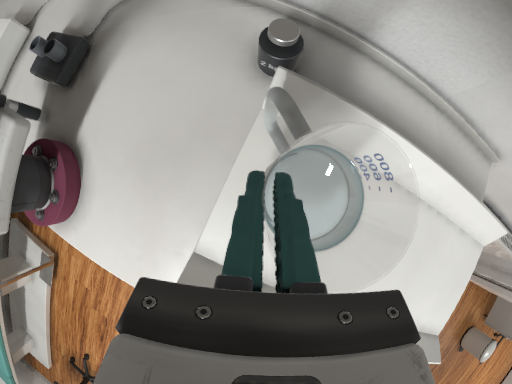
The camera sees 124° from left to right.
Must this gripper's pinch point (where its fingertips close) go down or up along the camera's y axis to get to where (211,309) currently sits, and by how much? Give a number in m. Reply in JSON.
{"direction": "down", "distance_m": 0.037}

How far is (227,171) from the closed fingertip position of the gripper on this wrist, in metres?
0.21

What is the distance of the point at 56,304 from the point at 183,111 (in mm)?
2047

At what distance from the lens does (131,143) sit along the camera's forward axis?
14.25 inches

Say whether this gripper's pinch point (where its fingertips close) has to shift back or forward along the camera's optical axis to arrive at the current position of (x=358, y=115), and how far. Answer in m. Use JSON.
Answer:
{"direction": "forward", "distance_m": 0.085}

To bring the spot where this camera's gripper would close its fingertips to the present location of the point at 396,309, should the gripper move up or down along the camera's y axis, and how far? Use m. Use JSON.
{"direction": "down", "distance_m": 0.041}

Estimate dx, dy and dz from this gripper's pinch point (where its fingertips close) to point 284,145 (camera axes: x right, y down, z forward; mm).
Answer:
(17, -36, 44)

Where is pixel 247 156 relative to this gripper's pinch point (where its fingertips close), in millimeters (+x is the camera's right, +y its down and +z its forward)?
(-20, -38, 130)

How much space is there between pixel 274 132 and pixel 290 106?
7.8cm

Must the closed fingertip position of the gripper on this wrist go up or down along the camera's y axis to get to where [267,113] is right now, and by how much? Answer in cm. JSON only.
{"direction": "up", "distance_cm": 5.4}

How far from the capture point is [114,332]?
4.249ft

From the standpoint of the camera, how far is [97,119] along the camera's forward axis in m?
0.36

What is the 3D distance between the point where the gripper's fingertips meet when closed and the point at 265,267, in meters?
0.17

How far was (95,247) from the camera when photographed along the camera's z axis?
0.37m

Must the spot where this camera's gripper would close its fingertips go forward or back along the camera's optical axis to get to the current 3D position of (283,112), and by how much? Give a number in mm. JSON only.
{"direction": "back", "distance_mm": 33}

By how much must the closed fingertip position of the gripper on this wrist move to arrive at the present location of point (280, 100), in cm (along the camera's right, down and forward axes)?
(0.5, -4.8, -3.4)

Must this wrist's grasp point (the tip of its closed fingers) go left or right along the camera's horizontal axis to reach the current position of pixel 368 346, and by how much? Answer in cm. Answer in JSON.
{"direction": "right", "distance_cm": 1.8}

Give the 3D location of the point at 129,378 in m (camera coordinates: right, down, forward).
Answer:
(-0.027, 0.039, 0.034)

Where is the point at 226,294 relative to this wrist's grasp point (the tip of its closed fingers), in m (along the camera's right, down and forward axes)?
(-0.017, 0.035, -0.108)
